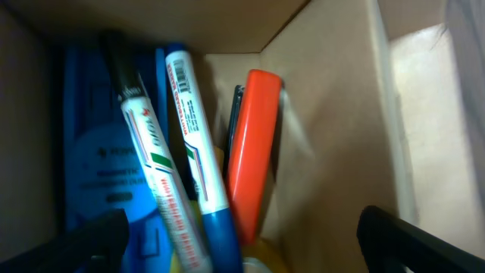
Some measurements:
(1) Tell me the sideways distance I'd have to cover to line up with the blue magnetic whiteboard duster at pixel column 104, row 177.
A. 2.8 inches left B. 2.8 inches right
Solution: A
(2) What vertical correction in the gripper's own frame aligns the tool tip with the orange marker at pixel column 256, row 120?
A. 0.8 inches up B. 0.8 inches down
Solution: A
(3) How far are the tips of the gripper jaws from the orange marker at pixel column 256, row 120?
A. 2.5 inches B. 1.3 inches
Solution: A
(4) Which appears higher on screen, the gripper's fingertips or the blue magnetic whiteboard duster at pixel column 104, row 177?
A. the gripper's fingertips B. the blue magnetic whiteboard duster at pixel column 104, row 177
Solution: B
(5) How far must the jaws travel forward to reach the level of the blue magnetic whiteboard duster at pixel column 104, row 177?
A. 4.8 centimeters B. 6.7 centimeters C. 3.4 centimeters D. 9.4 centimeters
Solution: C
